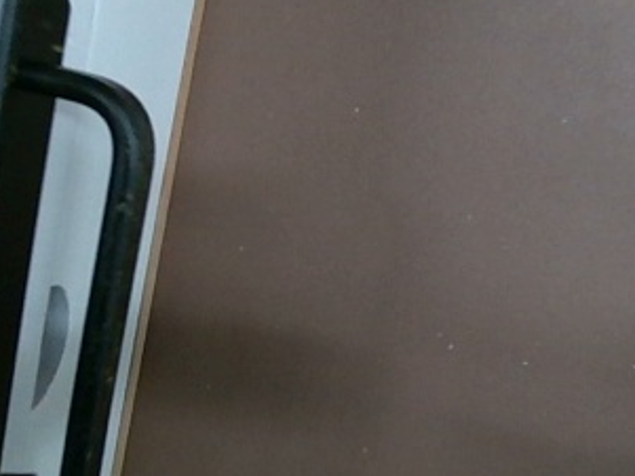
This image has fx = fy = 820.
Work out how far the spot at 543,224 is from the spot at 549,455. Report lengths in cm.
10.1 cm
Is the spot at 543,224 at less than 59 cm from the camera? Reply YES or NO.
YES
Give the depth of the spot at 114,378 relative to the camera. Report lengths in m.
0.202 m
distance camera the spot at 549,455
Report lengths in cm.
35.1 cm
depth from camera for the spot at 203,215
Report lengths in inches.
14.0 in
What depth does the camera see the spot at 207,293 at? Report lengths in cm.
36.0 cm
